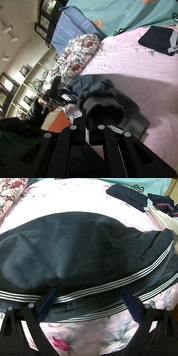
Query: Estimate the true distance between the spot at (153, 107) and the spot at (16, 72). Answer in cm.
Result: 319.5cm
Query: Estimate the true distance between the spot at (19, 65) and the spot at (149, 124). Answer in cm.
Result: 316.6cm
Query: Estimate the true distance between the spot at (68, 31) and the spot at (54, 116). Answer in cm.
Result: 231.4cm
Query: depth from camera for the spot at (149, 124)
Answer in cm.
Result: 15.6cm
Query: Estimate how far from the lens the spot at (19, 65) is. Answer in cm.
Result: 198.1cm
